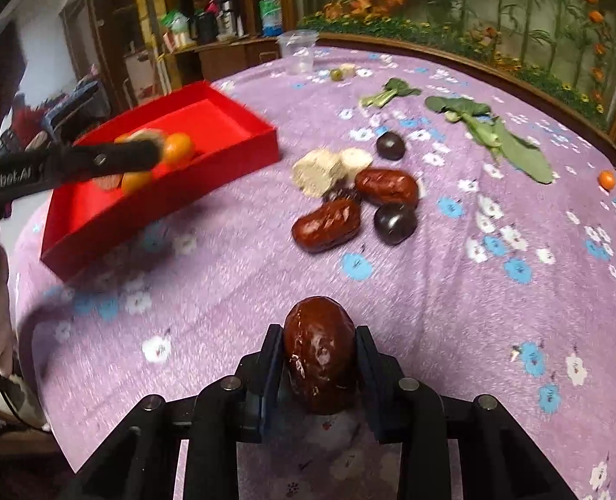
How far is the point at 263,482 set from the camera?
8.4cm

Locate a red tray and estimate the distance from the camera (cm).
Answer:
(163,197), 18.7 cm

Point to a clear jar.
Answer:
(298,51)

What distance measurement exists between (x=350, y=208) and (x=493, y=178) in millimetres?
175

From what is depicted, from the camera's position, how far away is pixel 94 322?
0.136 m

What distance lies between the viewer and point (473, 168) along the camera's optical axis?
0.221 meters

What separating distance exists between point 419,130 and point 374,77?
22.8 cm

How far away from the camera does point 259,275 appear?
0.518ft

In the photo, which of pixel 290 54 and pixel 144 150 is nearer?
pixel 144 150

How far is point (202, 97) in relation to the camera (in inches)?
13.39

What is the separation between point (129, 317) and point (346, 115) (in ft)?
0.984

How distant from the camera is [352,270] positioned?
0.518ft

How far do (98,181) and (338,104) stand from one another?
307 mm

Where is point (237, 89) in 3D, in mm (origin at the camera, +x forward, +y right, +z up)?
(389, -121, 275)

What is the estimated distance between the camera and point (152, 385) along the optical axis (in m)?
0.113

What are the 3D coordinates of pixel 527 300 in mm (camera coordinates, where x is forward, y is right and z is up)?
(135, 149, -33)

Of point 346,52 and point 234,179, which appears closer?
point 234,179

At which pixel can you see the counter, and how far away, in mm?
(429,311), 138 mm

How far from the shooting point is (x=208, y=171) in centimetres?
19.9
